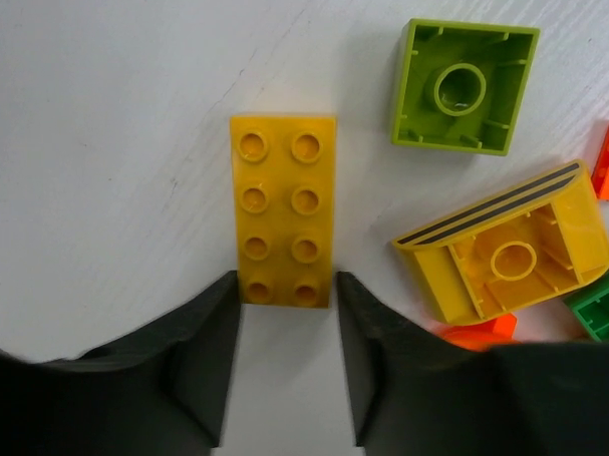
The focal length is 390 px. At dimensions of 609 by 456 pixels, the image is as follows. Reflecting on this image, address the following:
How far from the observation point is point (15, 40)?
13.5cm

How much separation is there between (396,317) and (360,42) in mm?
84

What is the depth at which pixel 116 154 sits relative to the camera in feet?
0.476

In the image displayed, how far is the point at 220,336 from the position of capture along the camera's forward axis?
11.8 centimetres

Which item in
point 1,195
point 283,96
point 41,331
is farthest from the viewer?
point 41,331

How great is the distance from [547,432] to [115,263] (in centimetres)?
16.4

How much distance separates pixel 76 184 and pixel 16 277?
0.057 m

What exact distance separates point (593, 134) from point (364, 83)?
74 millimetres

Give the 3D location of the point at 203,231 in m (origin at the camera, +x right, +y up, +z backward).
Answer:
(-0.039, -0.001, -0.152)

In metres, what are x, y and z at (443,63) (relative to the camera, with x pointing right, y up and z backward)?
(0.039, 0.047, -0.112)

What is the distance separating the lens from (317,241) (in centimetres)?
12.5

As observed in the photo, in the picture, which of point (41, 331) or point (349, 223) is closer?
point (349, 223)

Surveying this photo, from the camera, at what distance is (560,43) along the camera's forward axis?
0.117 metres

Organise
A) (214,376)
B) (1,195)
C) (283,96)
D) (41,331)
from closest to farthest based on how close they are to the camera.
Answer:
(214,376), (283,96), (1,195), (41,331)

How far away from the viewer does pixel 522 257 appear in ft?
0.400

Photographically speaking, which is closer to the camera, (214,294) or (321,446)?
(214,294)

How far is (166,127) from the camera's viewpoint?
139 mm

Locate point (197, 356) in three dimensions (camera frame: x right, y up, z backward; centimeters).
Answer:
(-2.6, -3.1, -9.3)

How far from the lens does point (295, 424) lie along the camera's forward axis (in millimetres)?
182

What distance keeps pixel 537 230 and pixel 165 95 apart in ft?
0.425

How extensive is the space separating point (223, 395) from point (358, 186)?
0.082 metres

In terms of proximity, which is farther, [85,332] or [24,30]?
[85,332]

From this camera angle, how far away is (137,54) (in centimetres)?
13.2
